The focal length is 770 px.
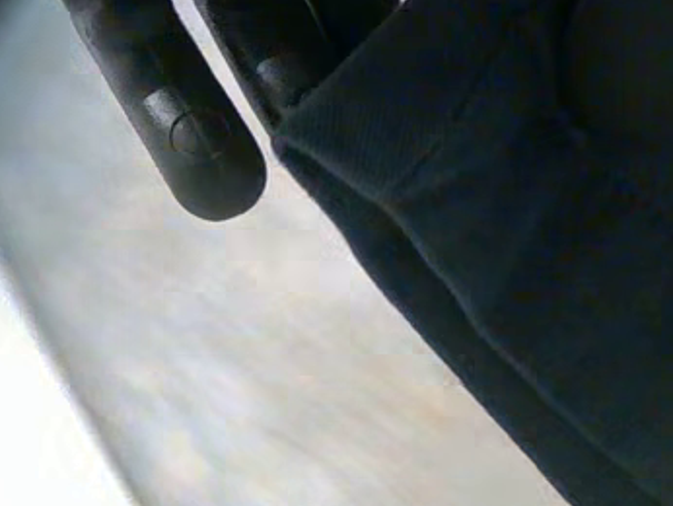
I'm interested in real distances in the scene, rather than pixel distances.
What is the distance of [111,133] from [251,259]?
36.9 centimetres

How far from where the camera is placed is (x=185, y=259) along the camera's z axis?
0.87m

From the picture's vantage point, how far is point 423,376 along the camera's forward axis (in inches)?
25.43

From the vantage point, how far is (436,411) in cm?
62.4

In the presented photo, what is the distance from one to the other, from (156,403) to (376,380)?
0.872 feet

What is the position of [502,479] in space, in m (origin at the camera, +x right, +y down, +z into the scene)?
(0.125, 0.168, 0.569)

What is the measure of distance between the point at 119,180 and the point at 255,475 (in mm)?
469

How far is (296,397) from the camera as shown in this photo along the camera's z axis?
70.9 cm

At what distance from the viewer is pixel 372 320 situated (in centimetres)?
69.3

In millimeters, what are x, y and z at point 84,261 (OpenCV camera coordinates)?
(-309, 9, 983)

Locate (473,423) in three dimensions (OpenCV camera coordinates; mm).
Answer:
(109, 133, 601)

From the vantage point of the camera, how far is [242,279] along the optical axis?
0.80m

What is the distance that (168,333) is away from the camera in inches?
33.14

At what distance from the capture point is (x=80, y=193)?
1043 millimetres

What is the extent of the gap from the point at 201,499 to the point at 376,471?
0.627ft

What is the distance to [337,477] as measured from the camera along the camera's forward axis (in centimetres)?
65.2

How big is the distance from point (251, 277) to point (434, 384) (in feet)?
0.81
